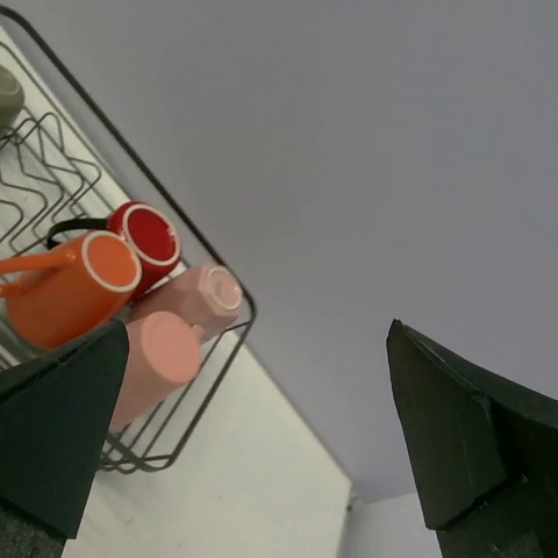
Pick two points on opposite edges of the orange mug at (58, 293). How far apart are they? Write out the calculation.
Real span ≈ 12.1 cm
Endpoints: (7, 310), (141, 268)
Span in pixels = sqrt((141 - 7)^2 + (310 - 268)^2) = 140 px
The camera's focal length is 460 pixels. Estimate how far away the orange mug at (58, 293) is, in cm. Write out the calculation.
Depth = focal length * real span / span in pixels = 460 * 12.1 / 140 = 39.8 cm
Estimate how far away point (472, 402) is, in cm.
8.5
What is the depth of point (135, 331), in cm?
34.5
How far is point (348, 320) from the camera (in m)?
0.601
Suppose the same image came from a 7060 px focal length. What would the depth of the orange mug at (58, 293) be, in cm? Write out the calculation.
Depth = focal length * real span / span in pixels = 7060 * 12.1 / 140 = 610.2 cm
